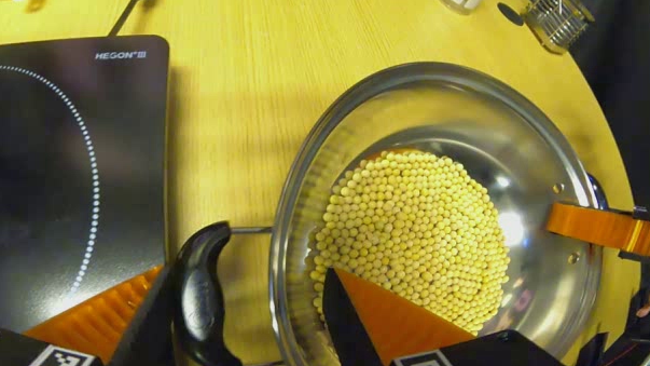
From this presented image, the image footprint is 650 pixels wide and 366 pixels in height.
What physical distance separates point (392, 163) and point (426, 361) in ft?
0.565

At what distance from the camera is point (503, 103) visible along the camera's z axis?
21.6 cm

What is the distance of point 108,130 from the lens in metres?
0.152

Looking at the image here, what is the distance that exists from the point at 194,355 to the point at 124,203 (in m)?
0.088

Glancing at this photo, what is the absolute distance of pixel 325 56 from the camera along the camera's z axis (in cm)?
28.2

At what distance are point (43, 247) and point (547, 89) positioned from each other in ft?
1.786

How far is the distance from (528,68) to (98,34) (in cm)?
50.7

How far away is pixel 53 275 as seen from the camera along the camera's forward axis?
118 mm

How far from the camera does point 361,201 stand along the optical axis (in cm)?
22.4

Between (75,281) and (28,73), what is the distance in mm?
145

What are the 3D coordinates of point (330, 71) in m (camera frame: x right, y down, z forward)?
(0.007, -0.105, 0.277)

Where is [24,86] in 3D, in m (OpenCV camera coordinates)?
(-0.175, -0.059, 0.138)

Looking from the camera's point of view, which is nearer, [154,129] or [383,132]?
[154,129]

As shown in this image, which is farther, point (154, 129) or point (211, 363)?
point (154, 129)

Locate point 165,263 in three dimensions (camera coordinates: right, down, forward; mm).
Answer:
(-70, 44, 142)

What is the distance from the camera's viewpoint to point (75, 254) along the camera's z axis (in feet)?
0.412

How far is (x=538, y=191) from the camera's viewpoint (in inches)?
9.78

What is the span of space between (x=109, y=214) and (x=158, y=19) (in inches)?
8.33

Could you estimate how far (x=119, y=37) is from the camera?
0.171m

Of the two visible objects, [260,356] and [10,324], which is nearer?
[10,324]

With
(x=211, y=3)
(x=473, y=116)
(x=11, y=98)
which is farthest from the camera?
(x=211, y=3)

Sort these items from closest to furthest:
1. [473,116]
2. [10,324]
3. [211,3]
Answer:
[10,324] < [473,116] < [211,3]

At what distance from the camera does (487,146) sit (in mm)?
249
